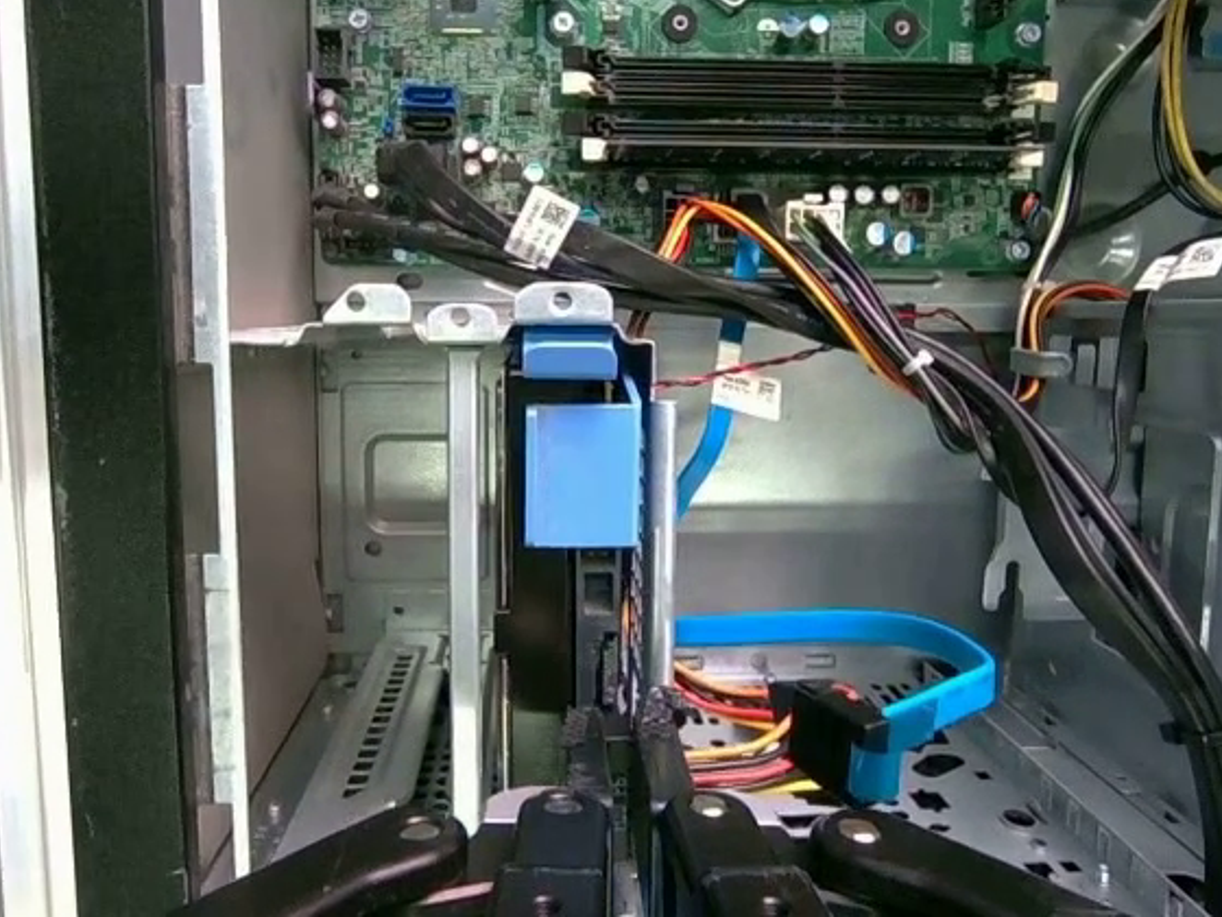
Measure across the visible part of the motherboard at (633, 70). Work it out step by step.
Actual size ≈ 23.5 cm
Edge pixels: (315, 70), (1044, 70)
Apparent size = 1044 - 315 = 729 px
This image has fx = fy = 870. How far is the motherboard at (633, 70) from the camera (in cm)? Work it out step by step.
Depth = focal length * actual size / apparent size = 870 * 23.5 / 729 = 28.0 cm
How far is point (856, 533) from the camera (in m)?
0.323
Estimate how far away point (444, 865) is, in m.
0.099
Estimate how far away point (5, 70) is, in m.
0.295
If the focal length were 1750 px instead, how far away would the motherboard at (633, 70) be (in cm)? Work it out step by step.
Depth = focal length * actual size / apparent size = 1750 * 23.5 / 729 = 56.4 cm
